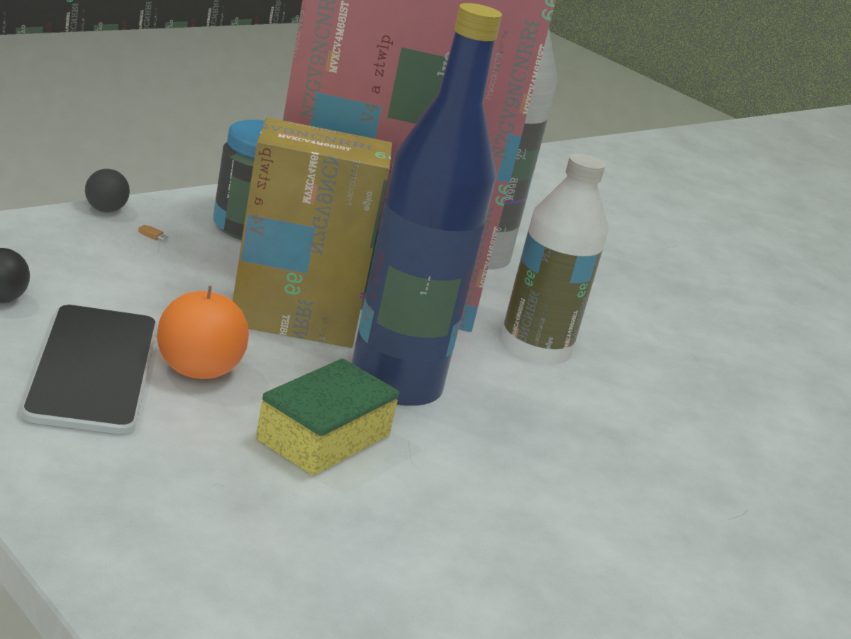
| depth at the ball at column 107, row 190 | 117.5 centimeters. |
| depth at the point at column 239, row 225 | 119.5 centimeters. |
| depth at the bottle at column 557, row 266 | 107.5 centimeters. |
